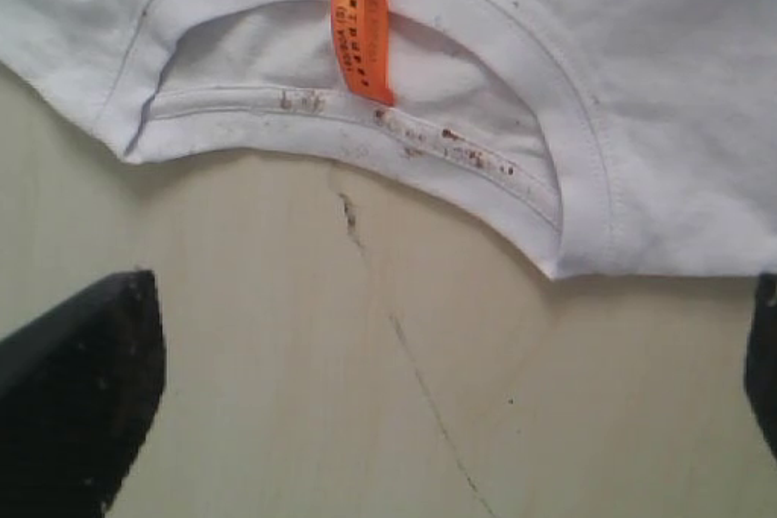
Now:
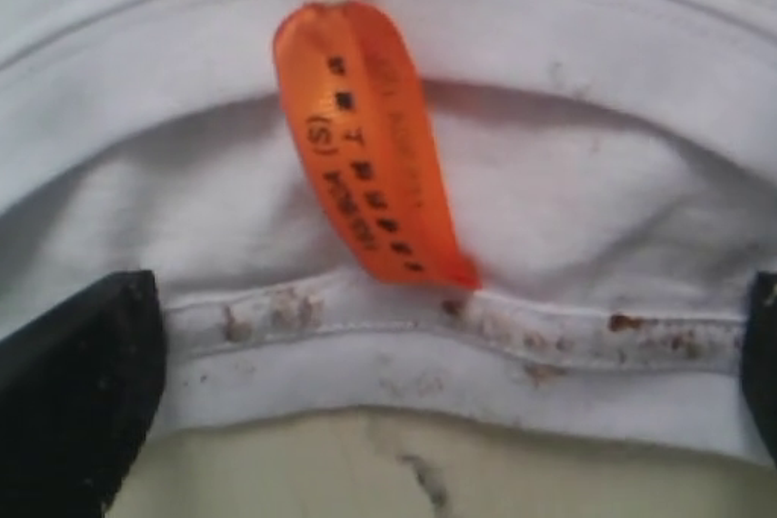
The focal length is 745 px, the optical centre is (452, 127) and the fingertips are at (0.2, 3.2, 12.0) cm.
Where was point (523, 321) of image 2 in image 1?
[407, 123]
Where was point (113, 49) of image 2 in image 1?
out of view
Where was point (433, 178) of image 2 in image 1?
[383, 51]
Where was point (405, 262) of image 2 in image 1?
[362, 79]
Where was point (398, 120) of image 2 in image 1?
[375, 23]
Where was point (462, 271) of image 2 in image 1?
[386, 94]
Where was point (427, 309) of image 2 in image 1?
[368, 113]
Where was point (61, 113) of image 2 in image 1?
out of view
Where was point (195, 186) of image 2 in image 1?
[286, 34]
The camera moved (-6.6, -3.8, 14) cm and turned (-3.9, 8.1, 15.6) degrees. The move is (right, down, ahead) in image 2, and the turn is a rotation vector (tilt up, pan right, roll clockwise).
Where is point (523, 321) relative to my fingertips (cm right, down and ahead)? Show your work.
In image 1: (407, 123)
Lens distortion: small
Without the rotation = (407, 123) rotated by (3.9, -8.1, -15.6) degrees = (294, 99)
Disparity in x = 294 - 523 = -229 px
Pixels from centre = 294 - 452 = -158 px
Depth = (focal length * move right - pixels from centre * move ahead) / disparity = (745 * (-6.6) - (-158) * 14) / (-229) = (-4917 - (-2212)) / (-229) = -2705 / (-229) = 11.8 cm
Right of the camera = (x - centre x) * depth / focal length = (523 - 452) * 11.8 / 745 = 1.1 cm
Down from the camera = (y - centre y) * depth / focal length = (321 - 127) * 11.8 / 745 = 3.1 cm
Offset = (right, down, depth) - fingertips = (1.1, 3.1, 11.8) - (0.2, 3.2, 12.0) = (0.9, -0.1, -0.2) cm
Between the fingers? yes
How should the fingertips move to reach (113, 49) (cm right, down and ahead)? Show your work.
In image 1: out of view, so can't triangulate
Depth by eye ≈ 10.8 cm
Right of the camera = (x - centre x) * depth / focal length = (113 - 452) * 10.8 / 745 = -4.9 cm
Down from the camera = (y - centre y) * depth / focal length = (49 - 127) * 10.8 / 745 = -1.1 cm
Offset = (right, down, depth) - fingertips = (-4.9, -1.1, 10.8) - (0.2, 3.2, 12.0) = (-5.1, -4.3, -1.2) cm
Between the fingers? no
